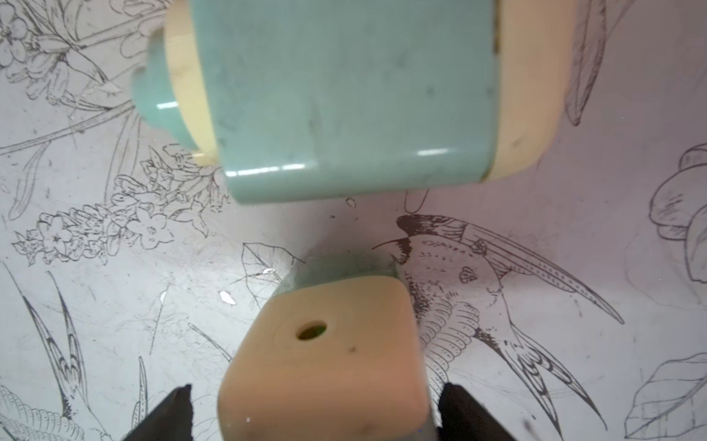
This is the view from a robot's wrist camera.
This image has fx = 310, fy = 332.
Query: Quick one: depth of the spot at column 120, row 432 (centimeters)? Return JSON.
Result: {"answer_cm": 16.5}
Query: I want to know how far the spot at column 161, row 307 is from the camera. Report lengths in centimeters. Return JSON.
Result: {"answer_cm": 14.8}
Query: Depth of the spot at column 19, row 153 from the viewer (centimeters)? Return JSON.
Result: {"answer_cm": 13.0}
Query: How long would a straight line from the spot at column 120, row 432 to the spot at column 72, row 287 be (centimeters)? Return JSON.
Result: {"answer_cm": 8.8}
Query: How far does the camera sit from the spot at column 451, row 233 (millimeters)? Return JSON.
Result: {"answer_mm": 144}
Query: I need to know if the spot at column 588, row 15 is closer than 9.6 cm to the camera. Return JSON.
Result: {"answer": false}
